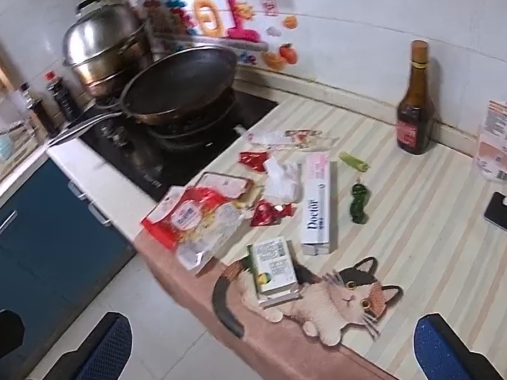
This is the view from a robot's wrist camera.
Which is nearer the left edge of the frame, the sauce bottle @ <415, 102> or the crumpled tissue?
the crumpled tissue
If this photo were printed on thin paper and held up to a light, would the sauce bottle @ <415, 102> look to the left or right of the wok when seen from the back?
left
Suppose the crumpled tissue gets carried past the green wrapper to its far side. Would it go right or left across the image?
right
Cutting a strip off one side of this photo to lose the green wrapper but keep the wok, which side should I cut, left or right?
right
